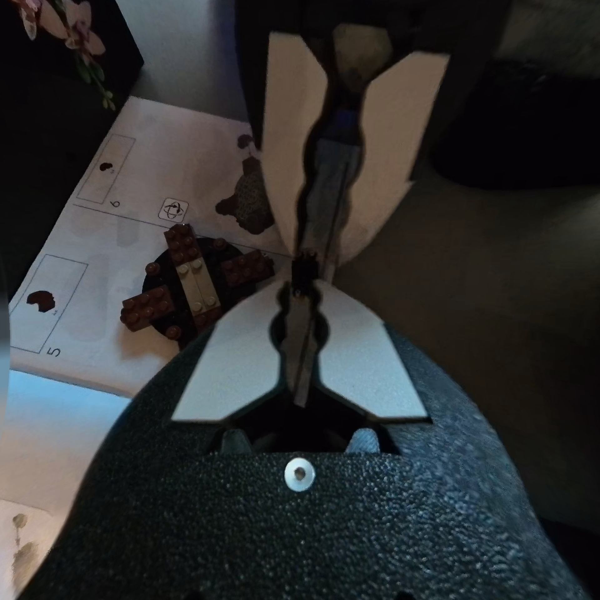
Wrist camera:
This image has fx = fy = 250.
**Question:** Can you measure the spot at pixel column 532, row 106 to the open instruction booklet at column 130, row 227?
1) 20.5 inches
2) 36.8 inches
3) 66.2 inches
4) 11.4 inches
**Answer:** 4)

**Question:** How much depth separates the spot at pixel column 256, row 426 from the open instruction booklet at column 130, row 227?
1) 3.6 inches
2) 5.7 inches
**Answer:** 1)

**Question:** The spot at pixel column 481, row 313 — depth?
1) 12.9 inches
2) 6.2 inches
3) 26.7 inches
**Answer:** 2)

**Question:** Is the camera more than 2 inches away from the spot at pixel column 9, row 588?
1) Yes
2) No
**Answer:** 1)

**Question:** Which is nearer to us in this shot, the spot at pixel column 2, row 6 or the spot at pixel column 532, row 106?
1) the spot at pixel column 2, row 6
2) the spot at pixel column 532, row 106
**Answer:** 1)

